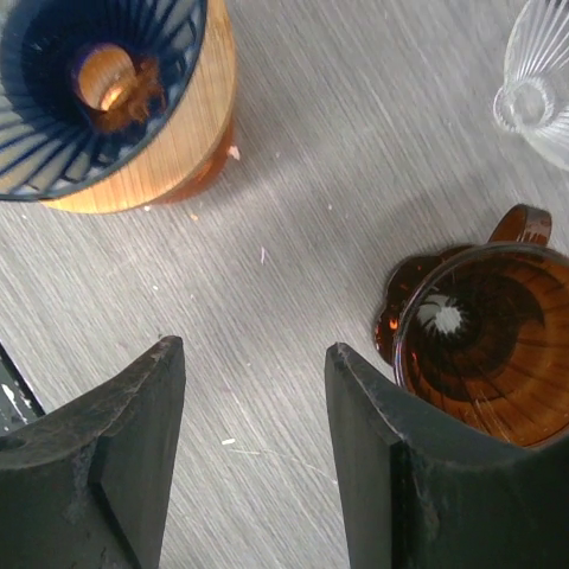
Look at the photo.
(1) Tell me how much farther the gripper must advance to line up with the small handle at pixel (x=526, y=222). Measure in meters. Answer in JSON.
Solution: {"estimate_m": 0.101}
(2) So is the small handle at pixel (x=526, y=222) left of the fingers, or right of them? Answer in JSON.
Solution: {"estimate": "right"}
